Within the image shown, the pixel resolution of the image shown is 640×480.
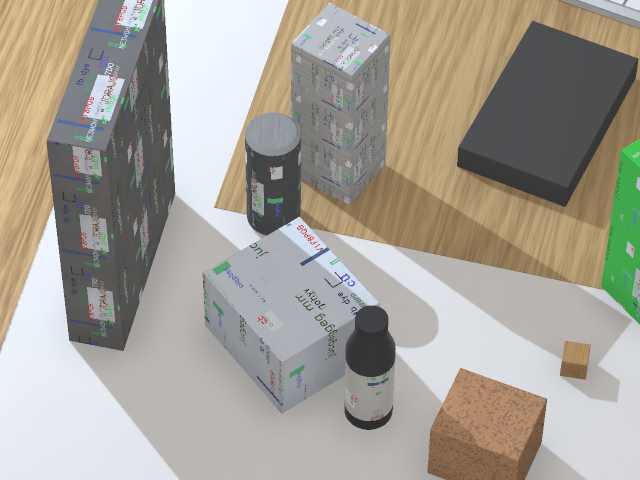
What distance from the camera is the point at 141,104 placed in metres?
2.485

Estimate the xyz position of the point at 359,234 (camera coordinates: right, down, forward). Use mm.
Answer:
(39, -5, 2699)

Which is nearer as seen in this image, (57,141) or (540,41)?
(57,141)

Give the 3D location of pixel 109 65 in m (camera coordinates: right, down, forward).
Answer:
(-0.186, -0.154, 2.432)

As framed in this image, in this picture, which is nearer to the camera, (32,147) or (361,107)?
(361,107)

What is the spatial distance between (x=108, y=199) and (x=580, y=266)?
1.675ft

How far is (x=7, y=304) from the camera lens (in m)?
3.451

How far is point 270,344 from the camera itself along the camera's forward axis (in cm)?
251.4

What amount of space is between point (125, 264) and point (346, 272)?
8.11 inches

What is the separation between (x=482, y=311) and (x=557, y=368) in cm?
9.5

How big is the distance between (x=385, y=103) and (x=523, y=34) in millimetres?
252

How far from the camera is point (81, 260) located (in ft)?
8.236

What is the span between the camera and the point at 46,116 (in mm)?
3637

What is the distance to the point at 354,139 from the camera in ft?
8.682

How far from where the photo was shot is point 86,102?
94.72 inches

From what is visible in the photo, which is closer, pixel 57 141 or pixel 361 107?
pixel 57 141

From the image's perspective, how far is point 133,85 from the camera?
7.992 ft
